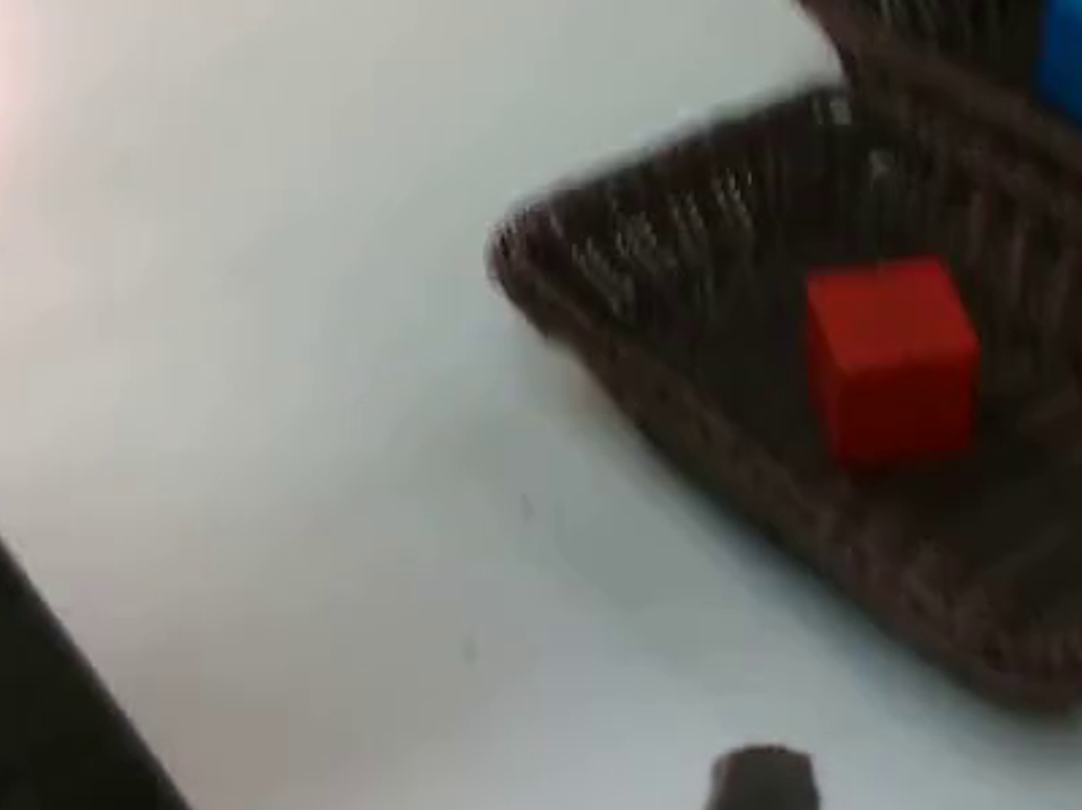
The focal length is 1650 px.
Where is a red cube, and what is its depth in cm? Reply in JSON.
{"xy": [893, 348], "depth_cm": 54.1}
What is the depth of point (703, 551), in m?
0.56
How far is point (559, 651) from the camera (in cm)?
52.6
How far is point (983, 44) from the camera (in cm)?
78.4
